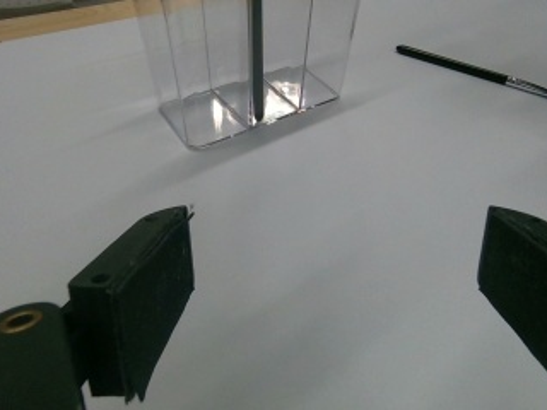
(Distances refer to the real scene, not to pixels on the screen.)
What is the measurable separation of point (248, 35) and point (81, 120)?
0.13m

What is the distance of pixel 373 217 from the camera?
0.686 feet

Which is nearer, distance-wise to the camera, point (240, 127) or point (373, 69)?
point (240, 127)

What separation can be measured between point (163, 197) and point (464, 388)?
17.5 centimetres

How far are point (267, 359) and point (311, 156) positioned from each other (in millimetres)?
132

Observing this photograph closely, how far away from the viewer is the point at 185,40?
187 millimetres

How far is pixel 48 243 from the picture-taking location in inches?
7.51

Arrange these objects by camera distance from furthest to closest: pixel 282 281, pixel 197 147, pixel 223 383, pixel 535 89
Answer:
pixel 535 89, pixel 197 147, pixel 282 281, pixel 223 383

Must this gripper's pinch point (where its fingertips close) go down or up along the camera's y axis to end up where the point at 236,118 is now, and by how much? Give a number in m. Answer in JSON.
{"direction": "up", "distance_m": 0.063}

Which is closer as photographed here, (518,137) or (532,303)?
(532,303)

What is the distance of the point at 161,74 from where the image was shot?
22.6cm

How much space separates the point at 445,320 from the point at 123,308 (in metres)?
0.15

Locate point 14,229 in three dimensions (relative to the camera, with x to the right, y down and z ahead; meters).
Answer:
(-0.131, 0.013, 0.195)

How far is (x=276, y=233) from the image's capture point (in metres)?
0.20

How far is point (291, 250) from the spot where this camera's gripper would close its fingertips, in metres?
0.08

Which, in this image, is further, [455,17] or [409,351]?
[455,17]

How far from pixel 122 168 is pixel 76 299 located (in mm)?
175

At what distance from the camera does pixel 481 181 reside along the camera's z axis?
0.23 m

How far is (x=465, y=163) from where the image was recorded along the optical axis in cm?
24.3

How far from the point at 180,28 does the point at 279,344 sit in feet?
0.51

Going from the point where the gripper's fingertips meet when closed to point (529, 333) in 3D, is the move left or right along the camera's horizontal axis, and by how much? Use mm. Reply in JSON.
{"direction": "right", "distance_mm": 38}

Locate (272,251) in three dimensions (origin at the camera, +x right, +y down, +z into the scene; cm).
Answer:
(0.0, 2.4, 19.1)

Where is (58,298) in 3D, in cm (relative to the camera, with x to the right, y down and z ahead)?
(-9.5, 4.2, 17.1)

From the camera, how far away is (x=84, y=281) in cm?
6.7

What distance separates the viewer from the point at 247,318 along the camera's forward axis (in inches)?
6.60

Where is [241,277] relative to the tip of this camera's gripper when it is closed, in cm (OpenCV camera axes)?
(-3.2, 2.8, 6.9)

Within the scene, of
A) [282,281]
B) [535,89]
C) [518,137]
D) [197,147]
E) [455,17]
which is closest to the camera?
[282,281]
